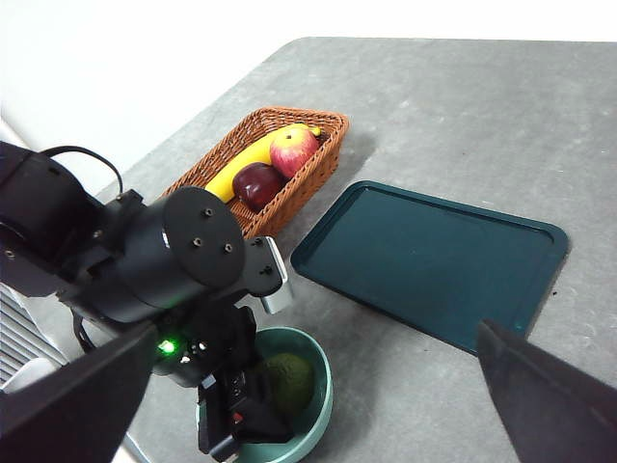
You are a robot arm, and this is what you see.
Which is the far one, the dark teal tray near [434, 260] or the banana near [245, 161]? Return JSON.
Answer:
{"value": "banana"}
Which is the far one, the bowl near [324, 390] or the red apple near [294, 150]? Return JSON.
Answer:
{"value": "red apple"}
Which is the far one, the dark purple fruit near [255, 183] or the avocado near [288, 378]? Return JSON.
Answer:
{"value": "dark purple fruit"}
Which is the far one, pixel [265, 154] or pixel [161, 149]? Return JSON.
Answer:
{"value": "pixel [161, 149]"}
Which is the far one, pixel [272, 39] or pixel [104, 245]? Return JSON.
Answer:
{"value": "pixel [272, 39]"}
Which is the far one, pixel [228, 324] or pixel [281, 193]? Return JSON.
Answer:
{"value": "pixel [281, 193]"}
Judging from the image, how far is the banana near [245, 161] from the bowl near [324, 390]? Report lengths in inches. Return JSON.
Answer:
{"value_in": 13.9}
